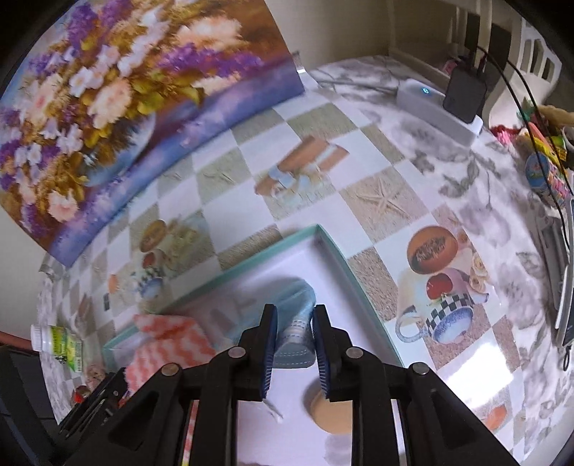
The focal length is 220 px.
[request] Give the 3D distance separating point (353, 68) and point (221, 195). Report lengths in cm.
[reply] 30.7 cm
[request] What's the depth of point (221, 195) in this frame? Report lengths in cm.
[reply] 22.8 cm
[request] Point (161, 142) is how far from the camera? Report lengths in cm.
[reply] 24.2 cm
